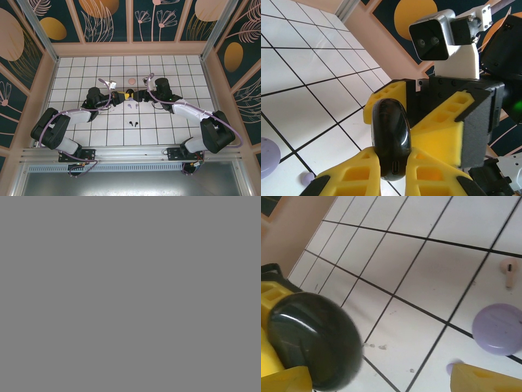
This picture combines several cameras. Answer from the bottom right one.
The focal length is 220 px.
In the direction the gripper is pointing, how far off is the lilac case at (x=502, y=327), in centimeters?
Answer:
Approx. 9.4 centimeters.
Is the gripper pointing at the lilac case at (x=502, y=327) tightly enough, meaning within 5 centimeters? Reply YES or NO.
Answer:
NO
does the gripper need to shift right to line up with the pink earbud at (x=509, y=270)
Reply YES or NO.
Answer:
YES
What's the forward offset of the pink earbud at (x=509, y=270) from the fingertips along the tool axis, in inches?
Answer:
Approximately 5.5 inches.
